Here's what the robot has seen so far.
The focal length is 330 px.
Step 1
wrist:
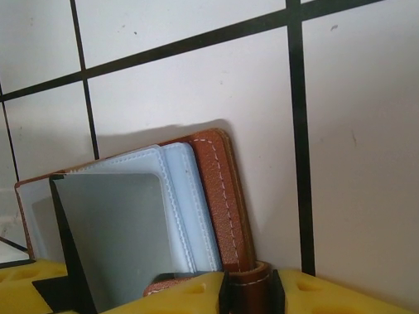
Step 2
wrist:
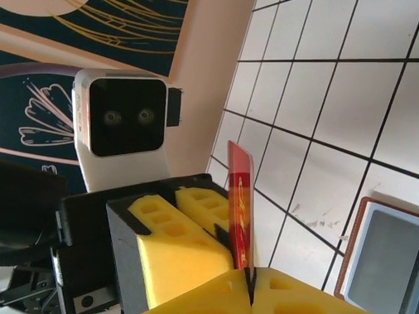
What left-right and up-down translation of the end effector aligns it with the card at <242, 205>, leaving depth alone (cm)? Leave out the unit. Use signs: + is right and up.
(-0.3, 2.4)

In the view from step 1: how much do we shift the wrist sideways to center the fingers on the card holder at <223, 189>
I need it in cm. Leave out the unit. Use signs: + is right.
-0.8

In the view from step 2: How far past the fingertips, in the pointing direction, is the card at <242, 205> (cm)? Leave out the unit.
0.6

